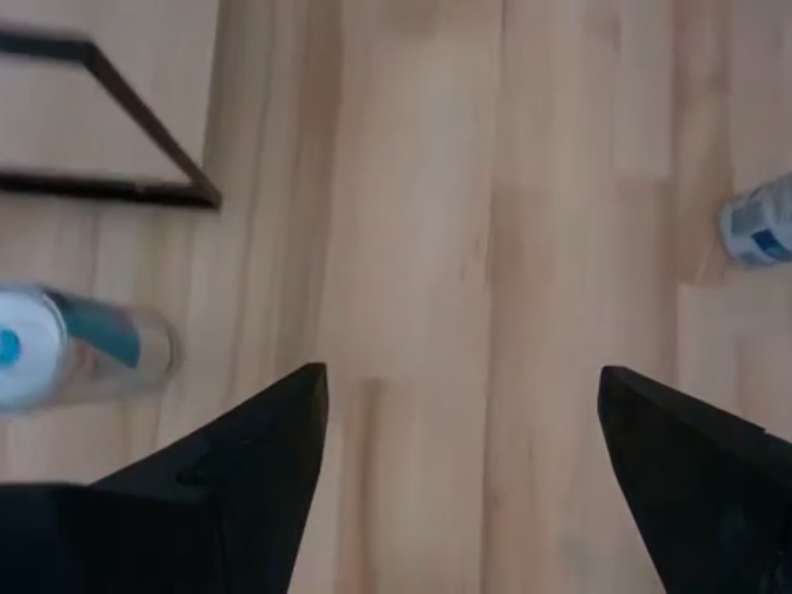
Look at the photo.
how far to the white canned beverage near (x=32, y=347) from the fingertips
around 18.2 cm
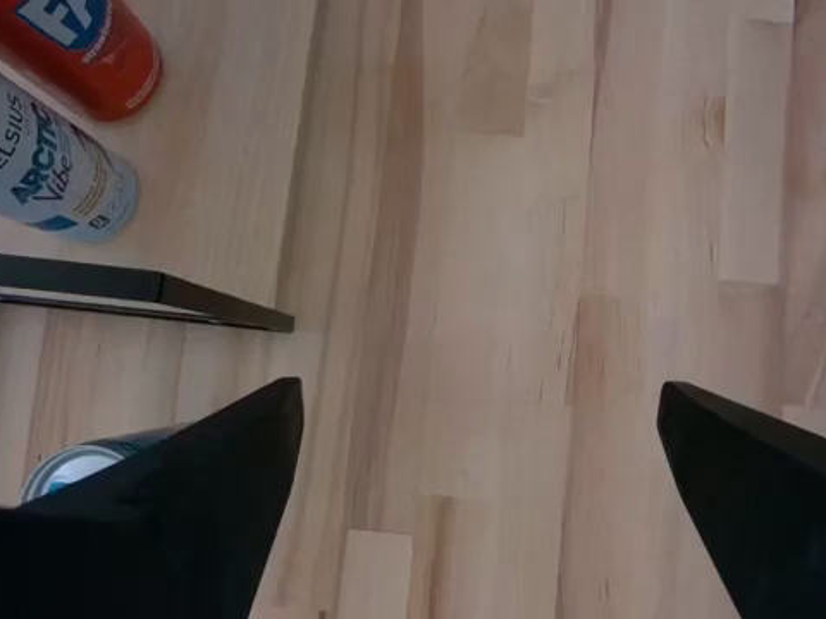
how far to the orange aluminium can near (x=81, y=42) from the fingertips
around 28.6 cm
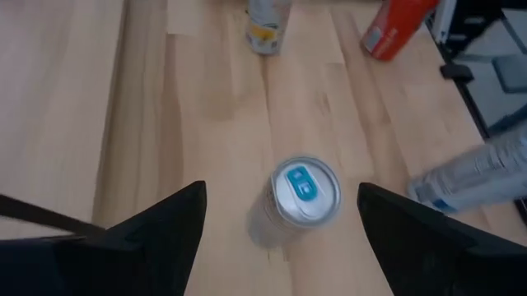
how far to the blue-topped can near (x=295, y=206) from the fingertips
around 7.2 cm
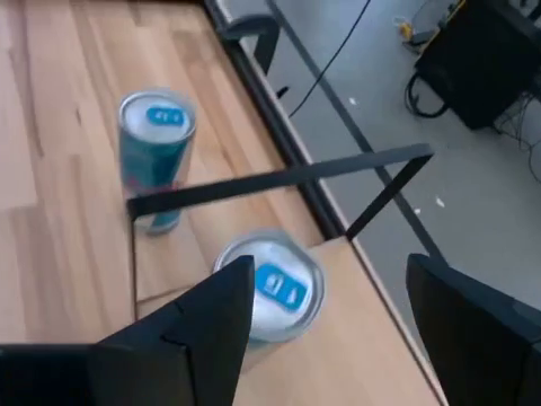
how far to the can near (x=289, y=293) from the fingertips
around 6.6 cm
